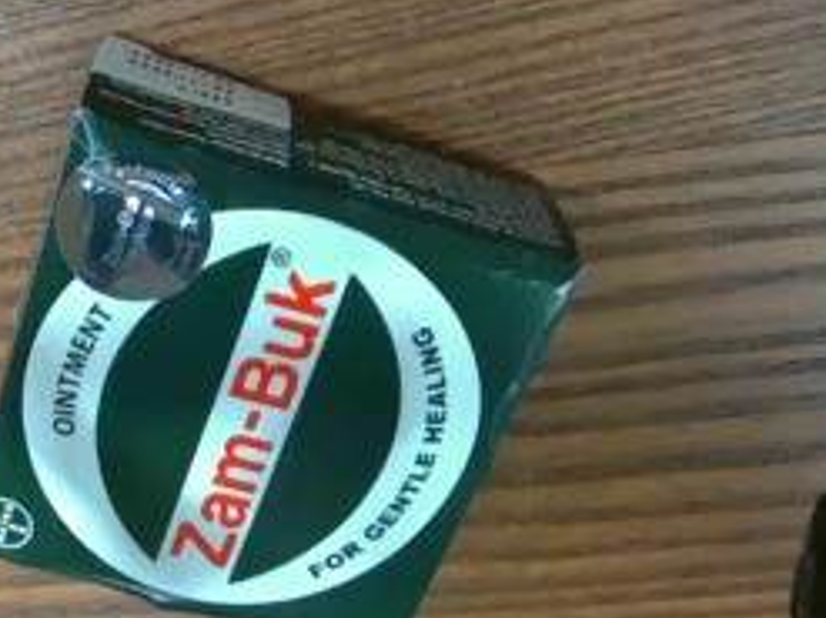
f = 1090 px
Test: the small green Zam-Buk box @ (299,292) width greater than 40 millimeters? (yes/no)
Yes.
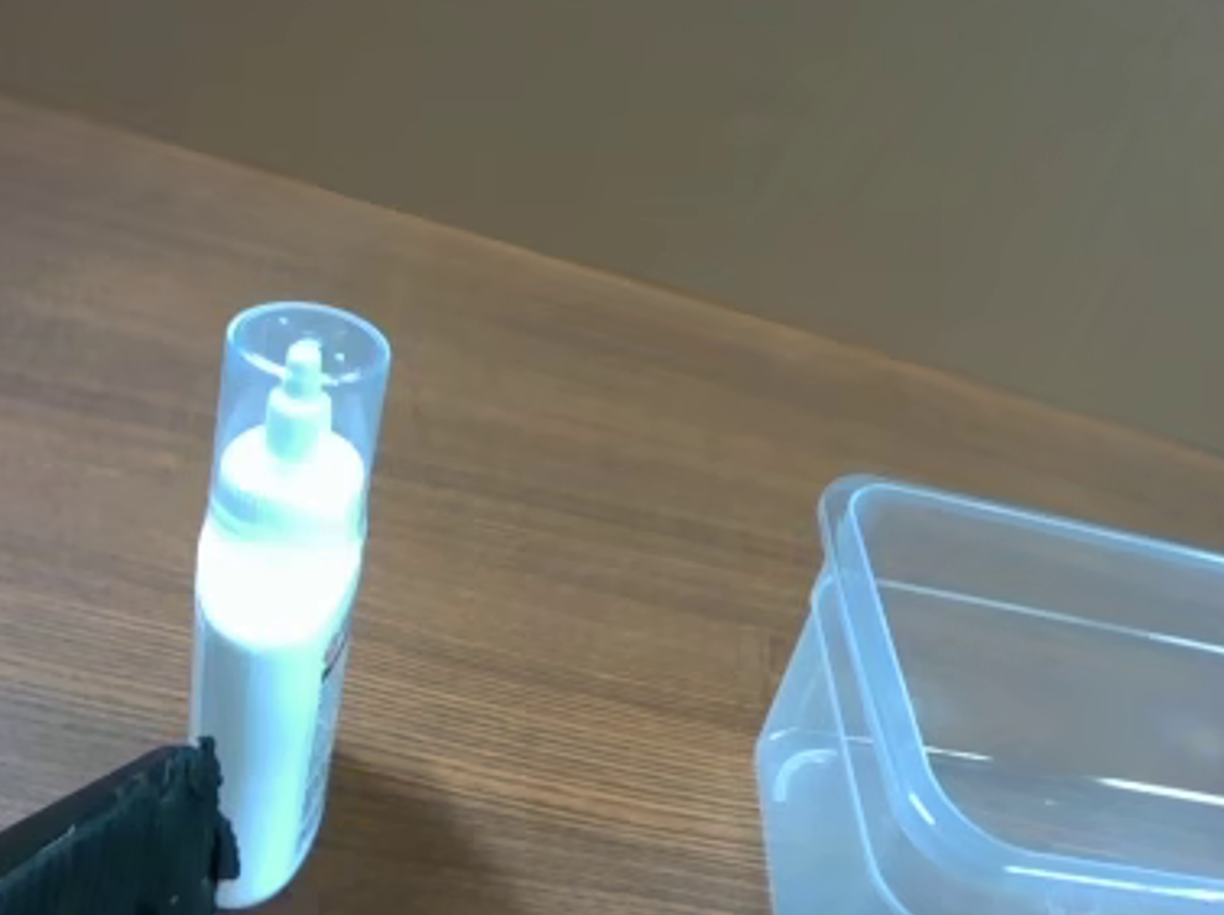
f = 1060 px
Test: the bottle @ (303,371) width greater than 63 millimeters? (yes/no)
No.
